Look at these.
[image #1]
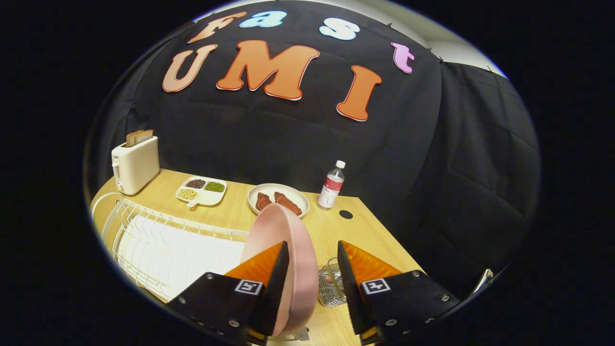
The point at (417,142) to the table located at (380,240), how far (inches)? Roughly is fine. about 24 in
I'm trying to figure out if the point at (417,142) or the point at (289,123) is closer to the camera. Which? the point at (289,123)
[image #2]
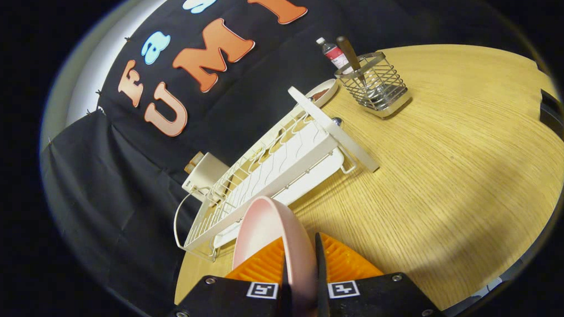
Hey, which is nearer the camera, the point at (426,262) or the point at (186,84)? the point at (426,262)
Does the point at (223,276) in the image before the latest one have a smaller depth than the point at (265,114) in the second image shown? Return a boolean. true
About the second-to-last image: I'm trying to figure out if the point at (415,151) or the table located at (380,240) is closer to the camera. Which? the table located at (380,240)
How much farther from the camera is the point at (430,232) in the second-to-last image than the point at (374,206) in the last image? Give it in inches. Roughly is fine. 19 in
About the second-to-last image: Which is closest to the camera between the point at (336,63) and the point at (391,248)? the point at (391,248)
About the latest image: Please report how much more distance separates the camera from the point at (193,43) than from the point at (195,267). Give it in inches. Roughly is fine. about 9 in
